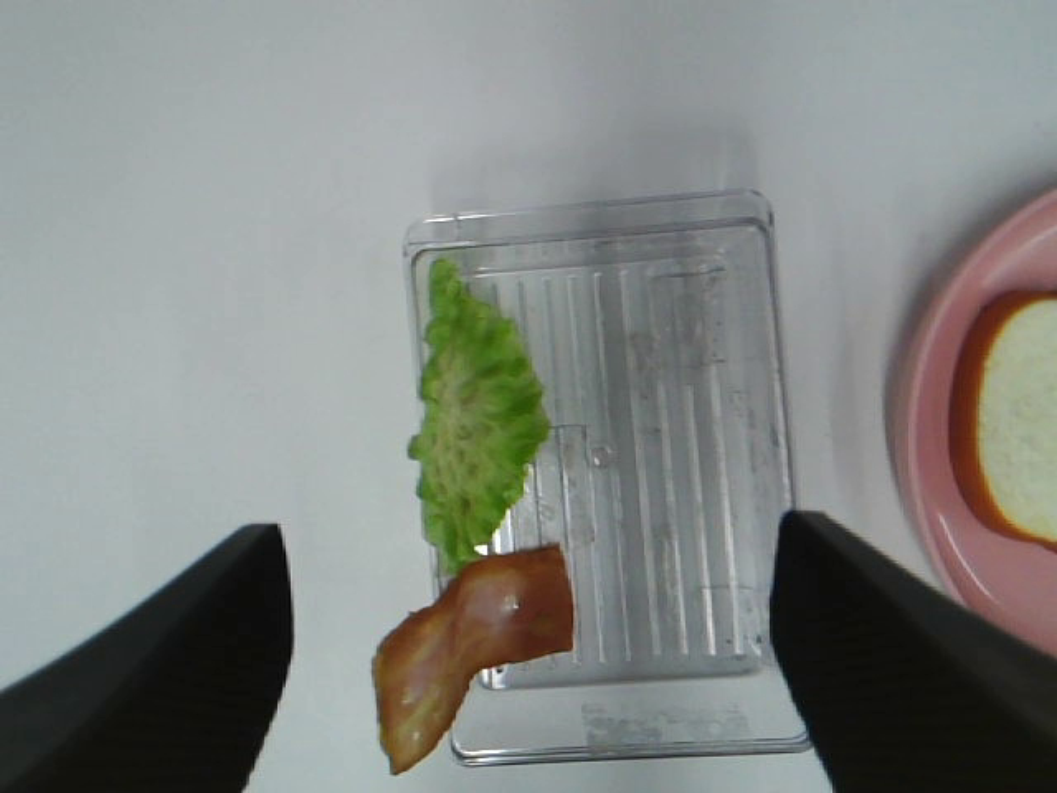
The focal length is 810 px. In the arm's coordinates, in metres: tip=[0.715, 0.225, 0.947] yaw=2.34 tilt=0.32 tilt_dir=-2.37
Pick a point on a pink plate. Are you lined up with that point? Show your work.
Pink plate: pixel (1003, 577)
Spot straight below the gripper: (515, 416)
Error right in the image ≈ 0.195 m
Error up in the image ≈ -0.060 m
Image right, in the arm's axes = (cos(yaw), sin(yaw)) = (cos(2.34), sin(2.34)) = (-0.696, 0.718)
Image up, in the arm's axes = (-sin(yaw), cos(yaw)) = (-0.718, -0.696)
Move = error right × image right + error up × image up = 0.195 × (-0.696, 0.718) + (-0.060) × (-0.718, -0.696) = (-0.093, 0.182) m
Target = tip + move = (0.715, 0.225) + (-0.093, 0.182) = (0.622, 0.407) m
Distance to move = √((-0.093)² + 0.182²) = 0.204 m
Lined up (within 0.02 m)? 0.204 ≥ 0.02, so no
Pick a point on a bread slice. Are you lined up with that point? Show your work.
Bread slice: pixel (1003, 400)
Spot straight below the gripper: (515, 416)
Error right in the image ≈ 0.184 m
Error up in the image ≈ 0.012 m
Image right, in the arm's axes = (cos(yaw), sin(yaw)) = (cos(2.34), sin(2.34)) = (-0.696, 0.718)
Image up, in the arm's axes = (-sin(yaw), cos(yaw)) = (-0.718, -0.696)
Move = error right × image right + error up × image up = 0.184 × (-0.696, 0.718) + 0.012 × (-0.718, -0.696) = (-0.137, 0.124) m
Target = tip + move = (0.715, 0.225) + (-0.137, 0.124) = (0.578, 0.349) m
Distance to move = √((-0.137)² + 0.124²) = 0.185 m
Lined up (within 0.02 m)? 0.185 ≥ 0.02, so no
